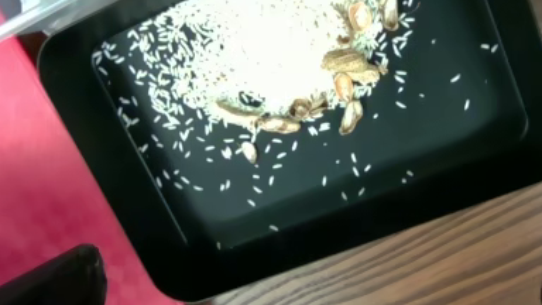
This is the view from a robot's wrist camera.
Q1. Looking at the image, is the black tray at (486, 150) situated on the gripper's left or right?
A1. right

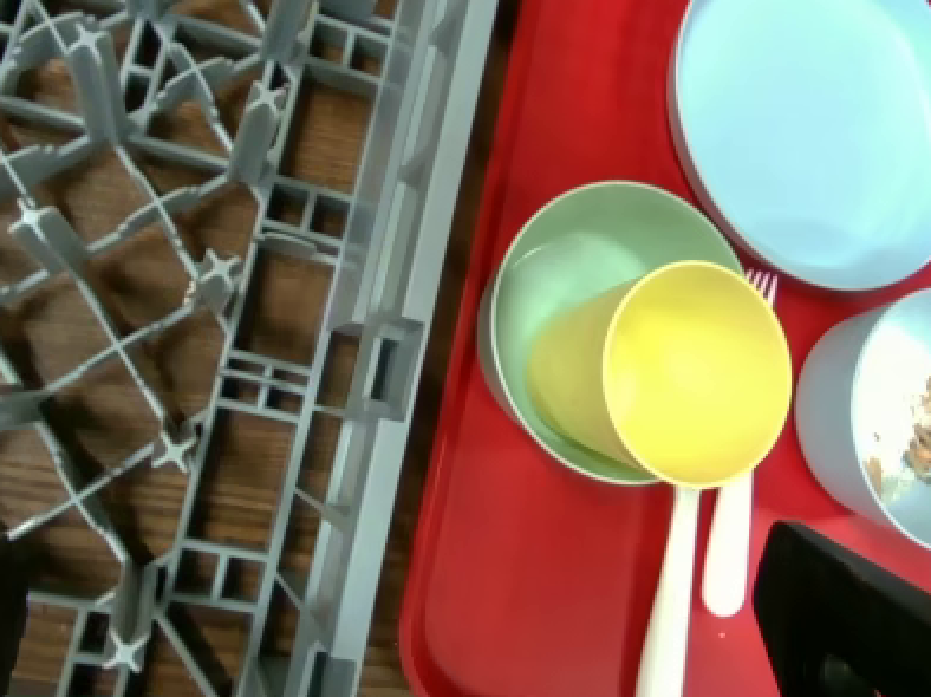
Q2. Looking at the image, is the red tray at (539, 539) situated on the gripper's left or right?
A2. right

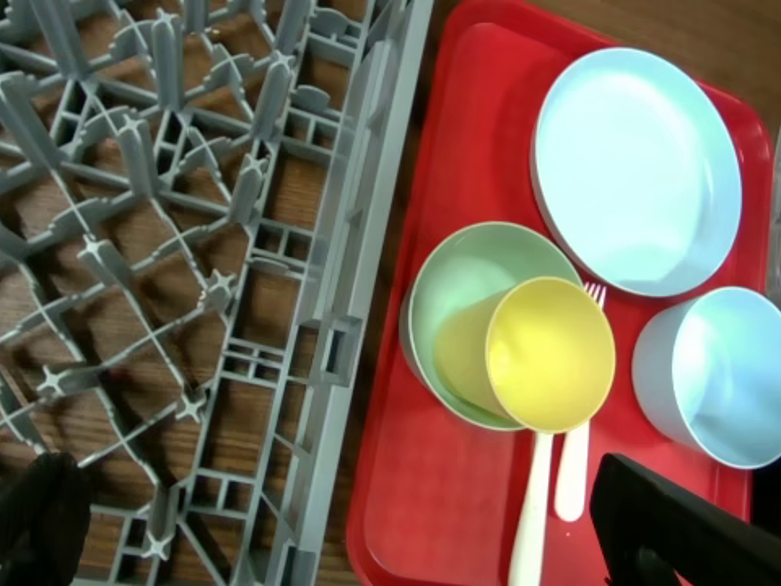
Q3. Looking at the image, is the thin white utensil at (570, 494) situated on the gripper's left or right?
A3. right

